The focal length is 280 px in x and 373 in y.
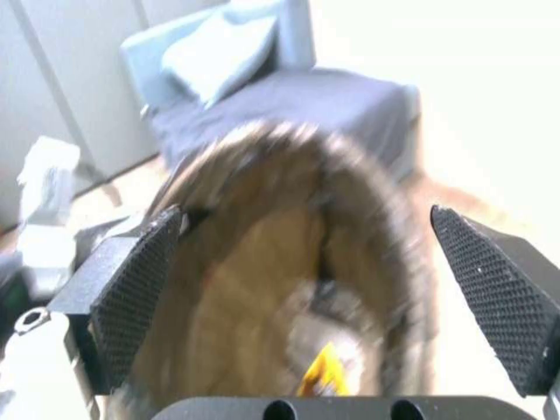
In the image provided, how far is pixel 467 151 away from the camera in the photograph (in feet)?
2.95

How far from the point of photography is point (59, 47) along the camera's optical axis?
151.4cm

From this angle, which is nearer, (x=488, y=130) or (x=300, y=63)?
(x=488, y=130)

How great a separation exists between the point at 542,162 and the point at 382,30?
564 mm

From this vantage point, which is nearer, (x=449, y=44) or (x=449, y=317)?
(x=449, y=317)

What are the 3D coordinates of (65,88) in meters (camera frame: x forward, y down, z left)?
(1.576, -0.520, 1.207)

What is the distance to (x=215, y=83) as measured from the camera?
1.23 m

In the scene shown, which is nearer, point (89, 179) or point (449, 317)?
point (449, 317)

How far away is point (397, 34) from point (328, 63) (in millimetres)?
384

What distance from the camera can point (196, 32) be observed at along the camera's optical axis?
1.55 m

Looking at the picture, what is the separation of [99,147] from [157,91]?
46.8 cm

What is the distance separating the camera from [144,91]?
1.63 m

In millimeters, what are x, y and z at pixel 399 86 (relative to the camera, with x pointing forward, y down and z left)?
(895, -297, -375)

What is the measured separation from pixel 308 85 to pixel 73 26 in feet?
4.43

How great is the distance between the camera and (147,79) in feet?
5.31

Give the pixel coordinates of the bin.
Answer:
(251, 280)

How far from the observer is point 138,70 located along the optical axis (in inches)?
62.67

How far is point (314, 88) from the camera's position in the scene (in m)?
1.06
